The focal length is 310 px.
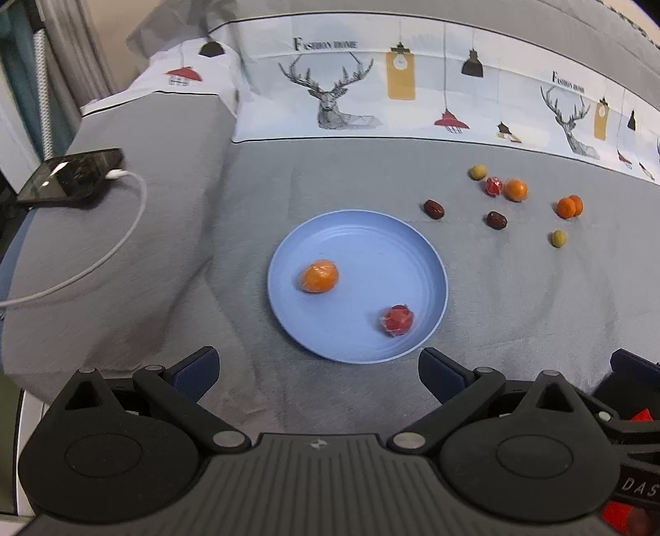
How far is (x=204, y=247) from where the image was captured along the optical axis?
341mm

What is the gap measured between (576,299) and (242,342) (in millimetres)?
441

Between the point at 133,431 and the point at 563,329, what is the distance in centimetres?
42.9

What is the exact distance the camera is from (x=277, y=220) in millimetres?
409

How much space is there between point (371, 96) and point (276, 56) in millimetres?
210

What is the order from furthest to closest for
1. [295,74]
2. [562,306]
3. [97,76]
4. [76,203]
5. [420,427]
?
[97,76] → [295,74] → [562,306] → [76,203] → [420,427]

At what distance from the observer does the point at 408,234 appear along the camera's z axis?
364 mm

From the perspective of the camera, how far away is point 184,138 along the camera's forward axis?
0.329m

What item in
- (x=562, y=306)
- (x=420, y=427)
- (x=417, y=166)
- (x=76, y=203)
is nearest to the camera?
(x=420, y=427)

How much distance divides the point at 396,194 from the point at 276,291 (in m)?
0.234

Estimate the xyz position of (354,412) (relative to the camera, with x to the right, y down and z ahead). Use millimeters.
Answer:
(31, 132, 277)

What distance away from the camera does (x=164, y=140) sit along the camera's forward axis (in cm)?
31.2

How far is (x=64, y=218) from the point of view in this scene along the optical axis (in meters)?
0.216

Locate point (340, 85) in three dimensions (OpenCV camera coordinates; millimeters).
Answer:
(38, -389, 540)

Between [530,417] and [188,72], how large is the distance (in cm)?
57.8

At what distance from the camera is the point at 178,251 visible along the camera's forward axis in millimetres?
278

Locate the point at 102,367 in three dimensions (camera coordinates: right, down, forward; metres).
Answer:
(-0.167, 0.070, 0.183)

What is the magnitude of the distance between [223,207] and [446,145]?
1.335 feet

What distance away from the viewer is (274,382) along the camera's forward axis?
291 mm

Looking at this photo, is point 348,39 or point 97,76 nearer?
point 348,39

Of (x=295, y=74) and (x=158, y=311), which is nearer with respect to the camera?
(x=158, y=311)

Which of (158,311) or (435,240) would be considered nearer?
(158,311)

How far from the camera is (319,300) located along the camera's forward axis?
1.104 ft
